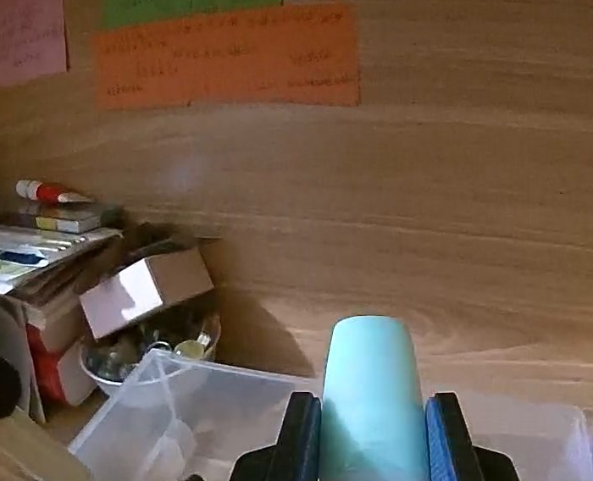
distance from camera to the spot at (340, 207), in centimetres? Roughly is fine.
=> 34 centimetres
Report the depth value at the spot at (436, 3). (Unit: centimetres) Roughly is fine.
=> 27 centimetres
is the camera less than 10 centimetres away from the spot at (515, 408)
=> no
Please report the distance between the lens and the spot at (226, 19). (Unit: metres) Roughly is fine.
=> 0.32 metres
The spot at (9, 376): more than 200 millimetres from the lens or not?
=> no
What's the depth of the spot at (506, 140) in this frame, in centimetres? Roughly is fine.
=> 28 centimetres
